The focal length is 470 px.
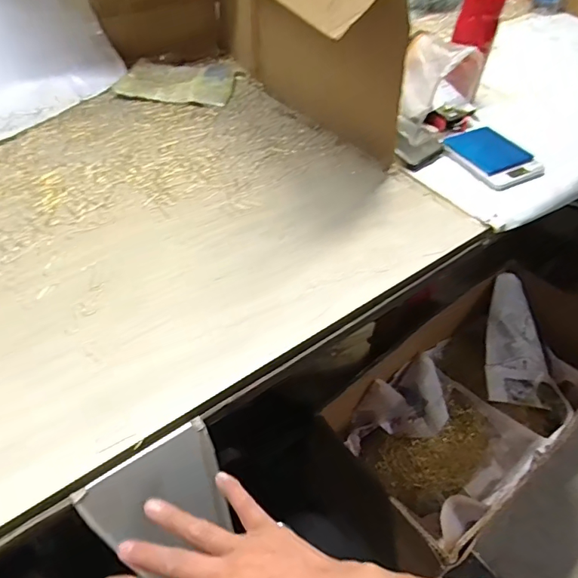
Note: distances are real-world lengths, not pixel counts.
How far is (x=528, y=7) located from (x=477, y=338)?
0.97m

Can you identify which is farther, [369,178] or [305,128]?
[305,128]

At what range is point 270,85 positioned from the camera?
868 mm

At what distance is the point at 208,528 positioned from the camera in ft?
1.09

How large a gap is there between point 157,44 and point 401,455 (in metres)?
0.93

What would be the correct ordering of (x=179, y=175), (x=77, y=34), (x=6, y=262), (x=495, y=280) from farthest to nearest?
1. (x=495, y=280)
2. (x=77, y=34)
3. (x=179, y=175)
4. (x=6, y=262)

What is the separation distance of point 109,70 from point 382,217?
59.7 cm

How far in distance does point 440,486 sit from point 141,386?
2.208ft

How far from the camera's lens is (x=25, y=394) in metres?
0.44

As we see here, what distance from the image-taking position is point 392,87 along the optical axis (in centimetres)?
60.1

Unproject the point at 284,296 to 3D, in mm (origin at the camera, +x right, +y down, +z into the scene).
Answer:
(-6, 8, 528)

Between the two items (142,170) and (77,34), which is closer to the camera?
(142,170)

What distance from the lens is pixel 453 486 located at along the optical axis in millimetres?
891

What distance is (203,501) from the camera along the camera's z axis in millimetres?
414

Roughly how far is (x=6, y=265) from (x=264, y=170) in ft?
1.17

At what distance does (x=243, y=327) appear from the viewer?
19.42 inches

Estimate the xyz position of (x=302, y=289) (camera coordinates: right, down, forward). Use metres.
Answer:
(0.015, 0.000, 0.537)

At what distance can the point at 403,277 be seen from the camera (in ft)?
1.80

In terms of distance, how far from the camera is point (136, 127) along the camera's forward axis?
76.8 cm

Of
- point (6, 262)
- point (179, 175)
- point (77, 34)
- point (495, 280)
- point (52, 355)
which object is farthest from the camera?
point (495, 280)

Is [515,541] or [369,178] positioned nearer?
[369,178]

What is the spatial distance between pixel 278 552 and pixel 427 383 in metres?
0.73

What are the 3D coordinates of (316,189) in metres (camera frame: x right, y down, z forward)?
(0.039, -0.140, 0.665)
